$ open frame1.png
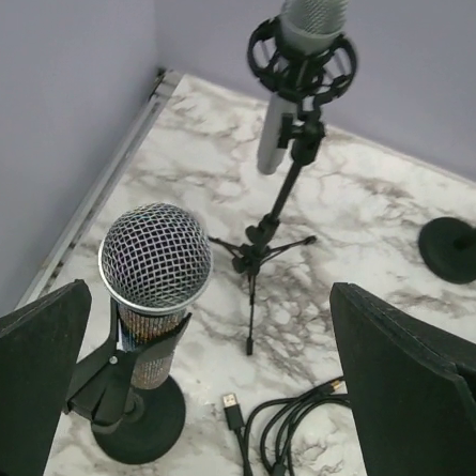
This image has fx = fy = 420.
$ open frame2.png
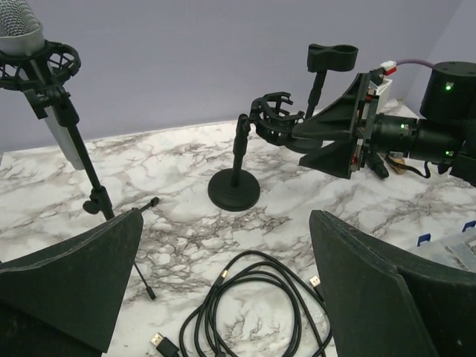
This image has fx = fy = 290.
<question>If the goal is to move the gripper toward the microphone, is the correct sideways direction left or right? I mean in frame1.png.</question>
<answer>Right.</answer>
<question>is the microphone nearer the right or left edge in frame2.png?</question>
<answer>Left.</answer>
